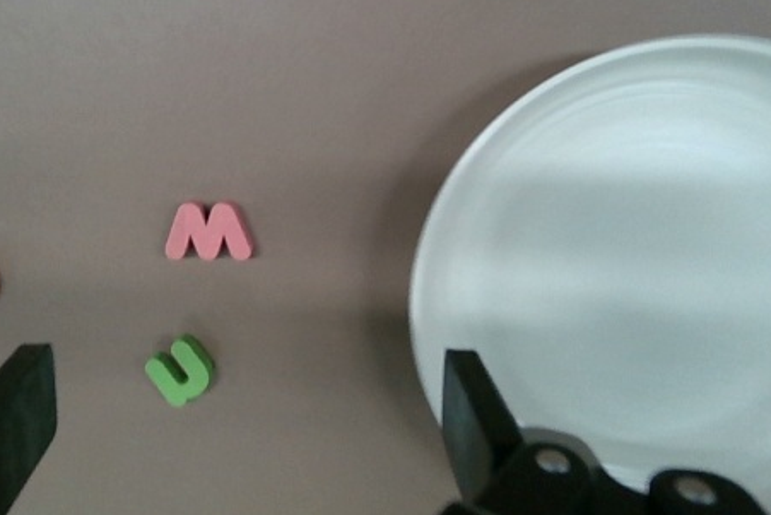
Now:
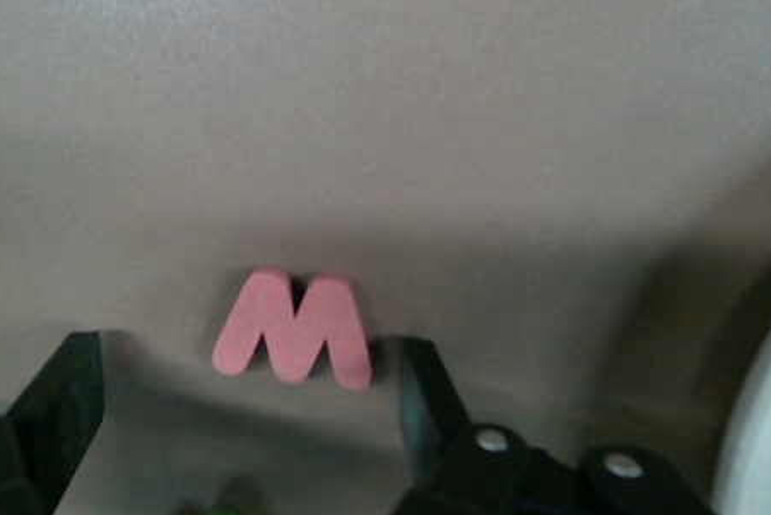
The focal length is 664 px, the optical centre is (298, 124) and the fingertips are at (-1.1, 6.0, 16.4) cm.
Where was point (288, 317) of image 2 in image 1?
[202, 226]
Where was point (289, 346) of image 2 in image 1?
[205, 241]
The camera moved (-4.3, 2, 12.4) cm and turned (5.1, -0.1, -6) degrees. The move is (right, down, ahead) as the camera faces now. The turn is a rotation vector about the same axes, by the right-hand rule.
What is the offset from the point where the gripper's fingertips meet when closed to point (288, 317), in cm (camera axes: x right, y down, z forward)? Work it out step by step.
In image 1: (202, 226)
Lens distortion: small
Corrected for the turn = (202, 226) rotated by (-5.1, 0.1, 6) degrees = (188, 277)
Shift in x = 188 - 288 = -100 px
Pixels from centre = 188 - 298 = -110 px
Depth = (focal length * move right - pixels from centre * move ahead) / shift = (664 * (-4.3) - (-110) * 12.4) / (-100) = (-2855.2 - (-1364)) / (-100) = -1491.2 / (-100) = 14.9 cm
Right of the camera = (x - centre x) * depth / focal length = (288 - 298) * 14.9 / 664 = -0.2 cm
Down from the camera = (y - centre y) * depth / focal length = (317 - 124) * 14.9 / 664 = 4.3 cm
Offset = (right, down, depth) - fingertips = (-0.2, 4.3, 14.9) - (-1.1, 6.0, 16.4) = (0.9, -1.7, -1.5) cm
Is that point where the fingertips would close? maybe
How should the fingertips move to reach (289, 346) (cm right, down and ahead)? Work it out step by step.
In image 1: (205, 241)
Lens distortion: small
Corrected for the turn = (205, 241) rotated by (-5.1, 0.1, 6) degrees = (189, 292)
Shift in x = 189 - 289 = -100 px
Pixels from centre = 189 - 298 = -109 px
Depth = (focal length * move right - pixels from centre * move ahead) / shift = (664 * (-4.3) - (-109) * 12.4) / (-100) = (-2855.2 - (-1351.6)) / (-100) = -1503.6 / (-100) = 15.0 cm
Right of the camera = (x - centre x) * depth / focal length = (289 - 298) * 15.0 / 664 = -0.2 cm
Down from the camera = (y - centre y) * depth / focal length = (346 - 124) * 15.0 / 664 = 5.0 cm
Offset = (right, down, depth) - fingertips = (-0.2, 5.0, 15.0) - (-1.1, 6.0, 16.4) = (0.9, -1.0, -1.4) cm
Is that point where the fingertips would close? maybe
